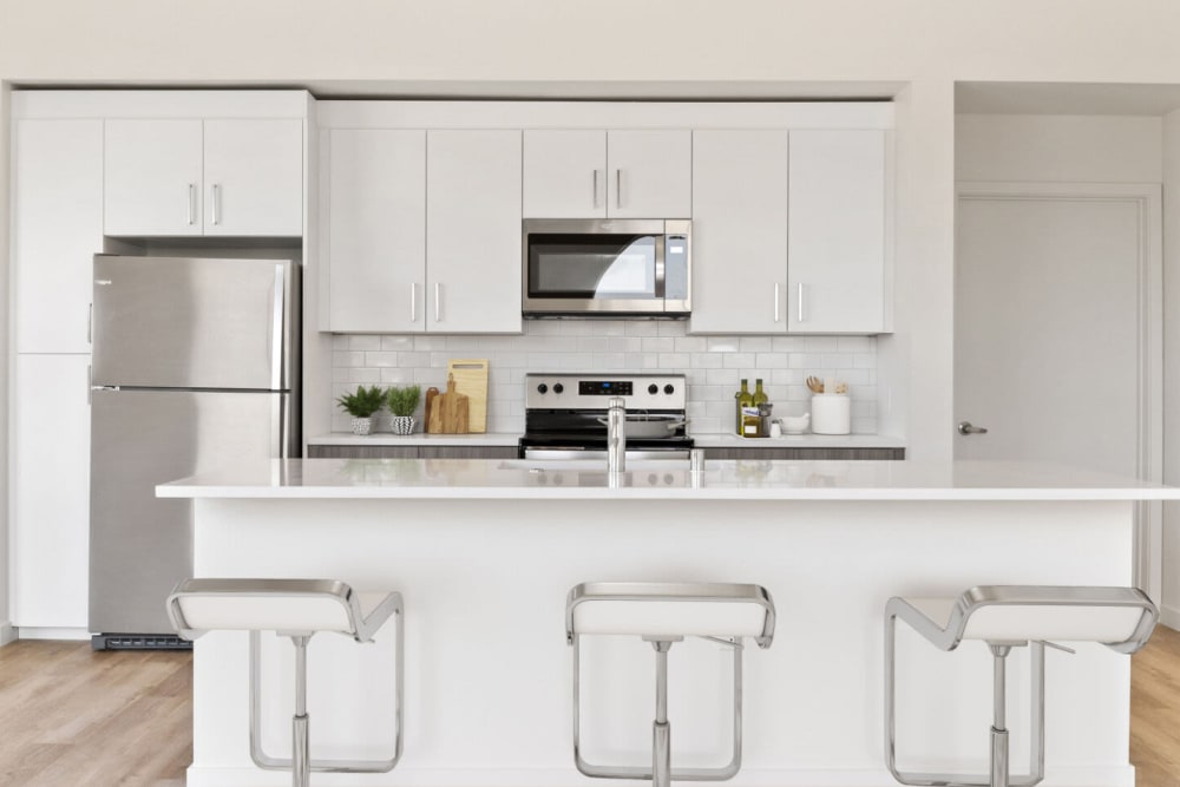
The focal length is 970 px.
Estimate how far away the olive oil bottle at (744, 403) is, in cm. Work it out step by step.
Opposite edges: (744, 378), (745, 436)
Real size ≈ 27.8 cm
Size in the image = √((745 - 744)² + (436 - 378)²) = 58 px
Distance from the camera = focal length · real size / size in the image = 970 · 27.8 / 58 = 464.9 cm
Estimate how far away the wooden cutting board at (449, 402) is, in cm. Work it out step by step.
Opposite edges: (449, 373), (449, 434)
Real size ≈ 29.3 cm
Size in the image = 434 - 373 = 61 px
Distance from the camera = focal length · real size / size in the image = 970 · 29.3 / 61 = 465.9 cm
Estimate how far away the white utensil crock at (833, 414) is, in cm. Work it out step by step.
Opposite edges: (831, 392), (831, 435)
Real size ≈ 19.9 cm
Size in the image = 435 - 392 = 43 px
Distance from the camera = focal length · real size / size in the image = 970 · 19.9 / 43 = 448.9 cm
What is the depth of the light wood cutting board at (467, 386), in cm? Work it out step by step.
Opposite edges: (469, 359), (469, 433)
Real size ≈ 35.8 cm
Size in the image = 433 - 359 = 74 px
Distance from the camera = focal length · real size / size in the image = 970 · 35.8 / 74 = 469.3 cm
